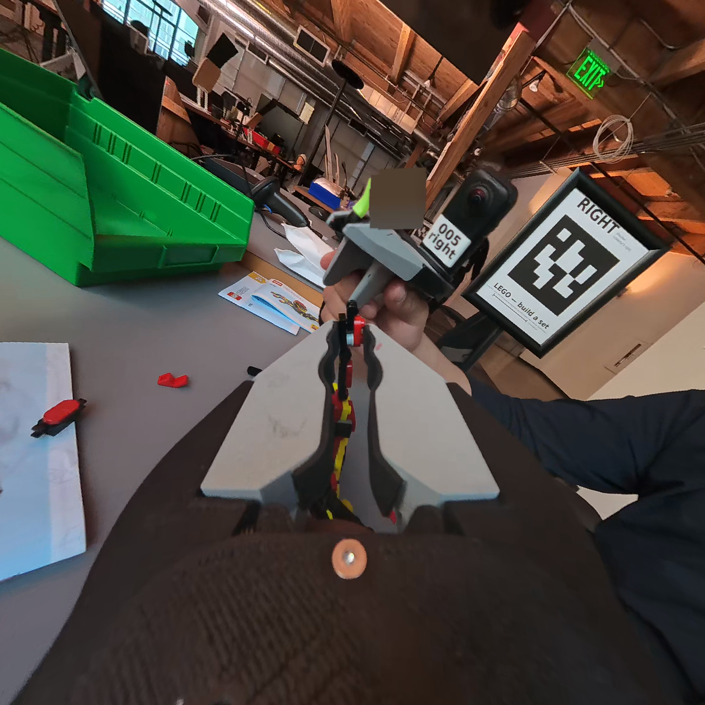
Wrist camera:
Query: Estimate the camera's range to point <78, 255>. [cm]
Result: 22.3 centimetres
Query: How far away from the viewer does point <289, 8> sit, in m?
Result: 4.956 metres
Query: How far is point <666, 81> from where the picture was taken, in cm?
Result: 271.8 centimetres
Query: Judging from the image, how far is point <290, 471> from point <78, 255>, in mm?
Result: 267 millimetres
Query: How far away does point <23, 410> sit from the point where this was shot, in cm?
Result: 14.9 centimetres
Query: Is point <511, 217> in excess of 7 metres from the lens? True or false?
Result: false
